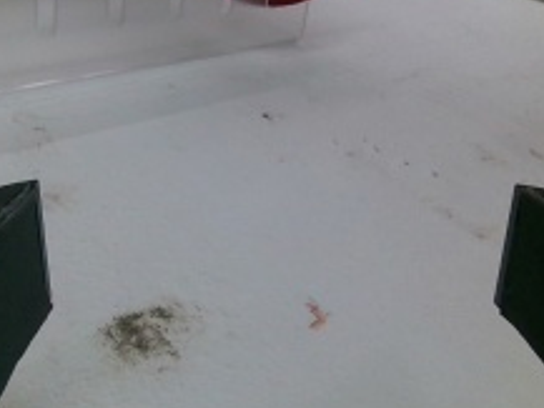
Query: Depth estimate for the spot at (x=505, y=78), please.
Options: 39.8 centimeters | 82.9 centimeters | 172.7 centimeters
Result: 39.8 centimeters
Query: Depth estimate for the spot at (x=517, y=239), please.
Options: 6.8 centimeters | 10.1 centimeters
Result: 10.1 centimeters
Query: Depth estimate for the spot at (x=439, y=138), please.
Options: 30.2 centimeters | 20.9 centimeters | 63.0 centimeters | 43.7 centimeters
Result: 30.2 centimeters
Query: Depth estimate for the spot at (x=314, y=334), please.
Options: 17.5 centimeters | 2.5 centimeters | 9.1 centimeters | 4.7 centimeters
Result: 17.5 centimeters
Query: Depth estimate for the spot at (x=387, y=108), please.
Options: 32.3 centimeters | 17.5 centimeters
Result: 32.3 centimeters
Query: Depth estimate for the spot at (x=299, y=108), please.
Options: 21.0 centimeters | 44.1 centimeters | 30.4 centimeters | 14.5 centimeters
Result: 30.4 centimeters
